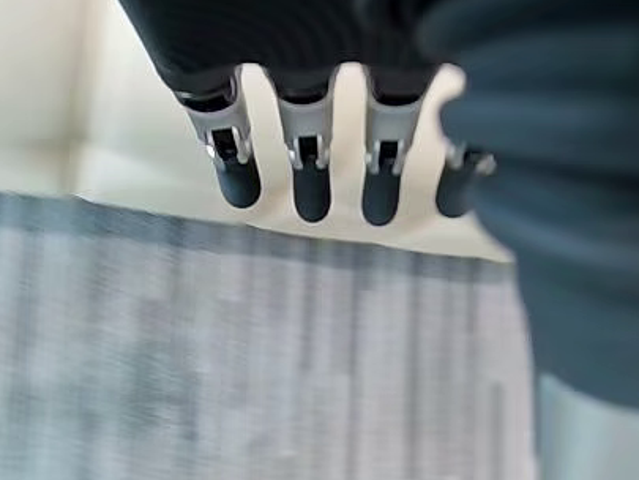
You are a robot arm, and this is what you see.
Query: Check whether the spot at pixel column 287, row 226 lies at a greater depth than the spot at pixel column 322, row 319. (yes/no)
Result: No
Query: Under 0.26 m from the camera, the spot at pixel column 196, row 106? (yes/no)
Result: Yes
Query: Estimate the camera's range to the spot at pixel column 182, row 453. I need it in m. Roughly is fine. Number only.
Result: 0.60
